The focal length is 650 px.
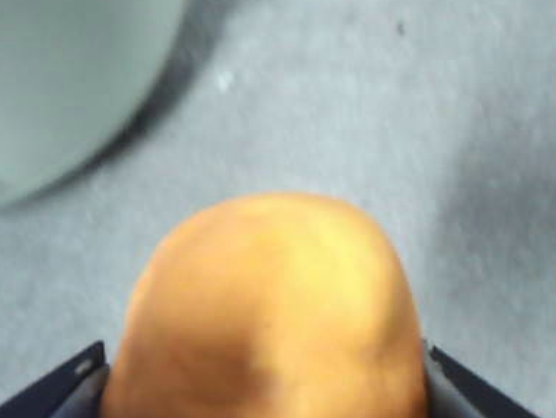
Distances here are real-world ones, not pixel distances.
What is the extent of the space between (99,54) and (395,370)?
0.678 ft

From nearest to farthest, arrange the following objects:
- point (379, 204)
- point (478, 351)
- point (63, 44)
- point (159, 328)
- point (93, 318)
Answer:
1. point (159, 328)
2. point (63, 44)
3. point (478, 351)
4. point (379, 204)
5. point (93, 318)

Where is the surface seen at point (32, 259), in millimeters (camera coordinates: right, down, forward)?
(-127, 26, 337)

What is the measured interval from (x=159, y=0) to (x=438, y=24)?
127 millimetres

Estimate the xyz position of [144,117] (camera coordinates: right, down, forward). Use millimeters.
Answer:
(-69, -47, 338)

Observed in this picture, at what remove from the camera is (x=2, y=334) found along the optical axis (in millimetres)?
333

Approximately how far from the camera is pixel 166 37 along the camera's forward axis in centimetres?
30.2

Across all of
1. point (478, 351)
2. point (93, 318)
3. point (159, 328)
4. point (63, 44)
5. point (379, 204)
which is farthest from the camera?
point (93, 318)

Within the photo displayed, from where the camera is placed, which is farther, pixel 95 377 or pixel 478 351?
pixel 478 351

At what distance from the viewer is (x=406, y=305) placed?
115mm

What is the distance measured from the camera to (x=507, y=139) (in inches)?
11.41

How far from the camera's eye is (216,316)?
99 millimetres

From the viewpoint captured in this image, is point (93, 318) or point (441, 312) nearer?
point (441, 312)

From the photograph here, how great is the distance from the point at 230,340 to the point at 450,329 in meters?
0.203

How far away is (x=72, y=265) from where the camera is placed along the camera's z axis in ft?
1.086

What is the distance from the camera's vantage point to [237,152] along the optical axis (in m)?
0.321

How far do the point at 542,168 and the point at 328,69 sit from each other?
0.107 m

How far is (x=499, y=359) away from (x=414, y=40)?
14.8cm

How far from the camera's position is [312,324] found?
98 mm

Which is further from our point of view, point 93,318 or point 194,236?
point 93,318

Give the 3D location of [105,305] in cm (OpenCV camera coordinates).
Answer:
(-8.6, 4.8, 32.2)

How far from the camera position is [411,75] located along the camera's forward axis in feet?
1.005

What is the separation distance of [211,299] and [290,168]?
0.706 feet
